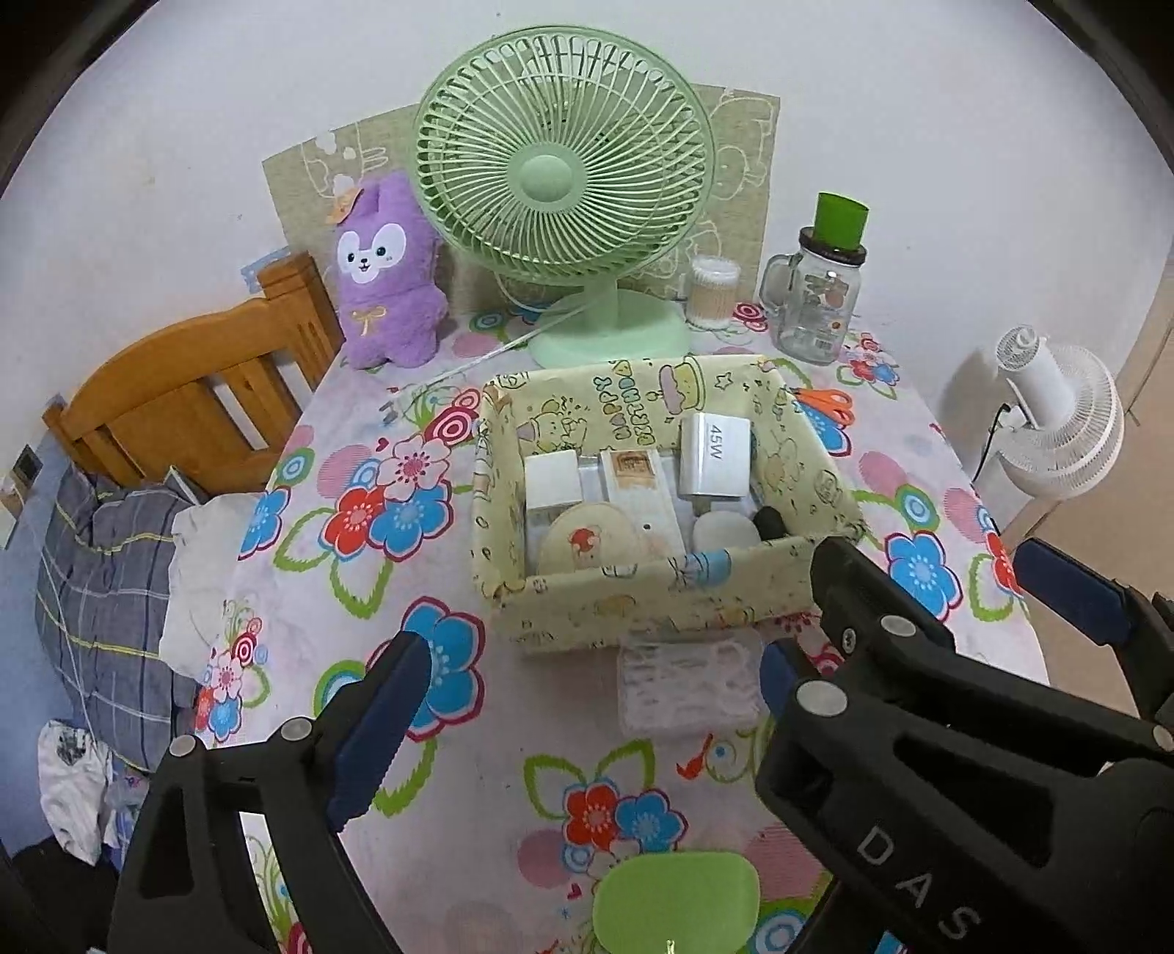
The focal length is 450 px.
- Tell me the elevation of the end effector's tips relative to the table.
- about 14.5 centimetres
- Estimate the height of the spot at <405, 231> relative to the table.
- about 14.7 centimetres
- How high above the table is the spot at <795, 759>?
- about 20.5 centimetres
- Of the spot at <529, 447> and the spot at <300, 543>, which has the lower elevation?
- the spot at <300, 543>
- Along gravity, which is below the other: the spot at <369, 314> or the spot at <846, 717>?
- the spot at <369, 314>
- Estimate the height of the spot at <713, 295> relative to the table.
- about 4.4 centimetres
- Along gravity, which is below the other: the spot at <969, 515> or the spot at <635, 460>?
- the spot at <969, 515>
